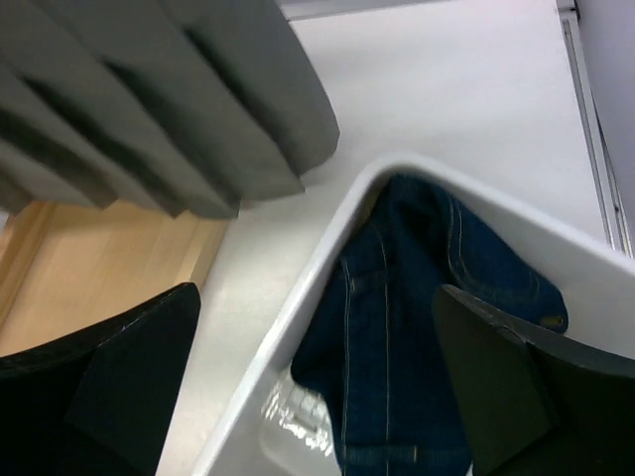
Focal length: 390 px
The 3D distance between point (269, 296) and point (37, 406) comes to 15.9 in.
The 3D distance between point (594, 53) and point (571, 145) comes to 5.4 in.
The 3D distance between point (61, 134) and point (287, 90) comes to 6.1 in.
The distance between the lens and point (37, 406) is 2.6 in.
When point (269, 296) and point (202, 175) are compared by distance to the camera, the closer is point (202, 175).
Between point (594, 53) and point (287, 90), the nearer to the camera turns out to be point (287, 90).
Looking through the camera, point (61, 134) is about 10.2 in away.
